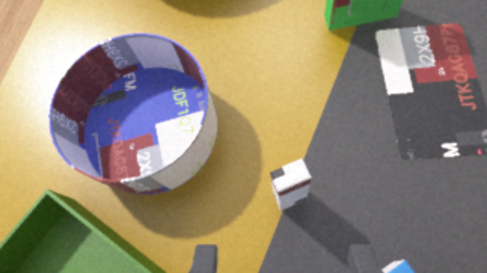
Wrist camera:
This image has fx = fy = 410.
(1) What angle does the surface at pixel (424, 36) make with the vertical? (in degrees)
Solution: 90 deg
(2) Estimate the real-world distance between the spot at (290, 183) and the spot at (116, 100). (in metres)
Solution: 0.131 metres
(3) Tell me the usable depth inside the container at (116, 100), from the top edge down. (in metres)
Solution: 0.035 metres
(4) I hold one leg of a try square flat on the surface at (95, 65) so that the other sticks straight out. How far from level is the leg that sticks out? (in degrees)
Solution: 2 deg
